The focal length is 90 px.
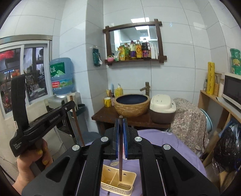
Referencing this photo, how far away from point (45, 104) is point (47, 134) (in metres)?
0.384

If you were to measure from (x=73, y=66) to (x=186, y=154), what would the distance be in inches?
49.52

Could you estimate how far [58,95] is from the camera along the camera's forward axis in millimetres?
836

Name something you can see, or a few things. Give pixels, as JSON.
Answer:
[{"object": "bench", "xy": [173, 144]}]

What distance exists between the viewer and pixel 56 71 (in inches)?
28.50

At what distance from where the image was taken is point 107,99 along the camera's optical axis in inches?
45.92

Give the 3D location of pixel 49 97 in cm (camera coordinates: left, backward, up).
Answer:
(83.9, -86.5, -0.3)

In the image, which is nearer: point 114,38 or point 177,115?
point 177,115

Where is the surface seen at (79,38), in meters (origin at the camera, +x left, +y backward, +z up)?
(0.446, -0.785, 0.639)

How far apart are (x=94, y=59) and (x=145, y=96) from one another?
0.700 m

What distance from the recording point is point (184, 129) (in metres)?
0.609

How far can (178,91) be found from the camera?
99.7 centimetres

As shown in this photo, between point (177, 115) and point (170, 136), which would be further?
point (177, 115)

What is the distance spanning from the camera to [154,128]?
736 millimetres

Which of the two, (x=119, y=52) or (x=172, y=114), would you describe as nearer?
(x=172, y=114)

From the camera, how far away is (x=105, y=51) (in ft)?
3.765

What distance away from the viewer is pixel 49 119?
0.099m

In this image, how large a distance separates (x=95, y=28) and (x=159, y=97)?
1.082m
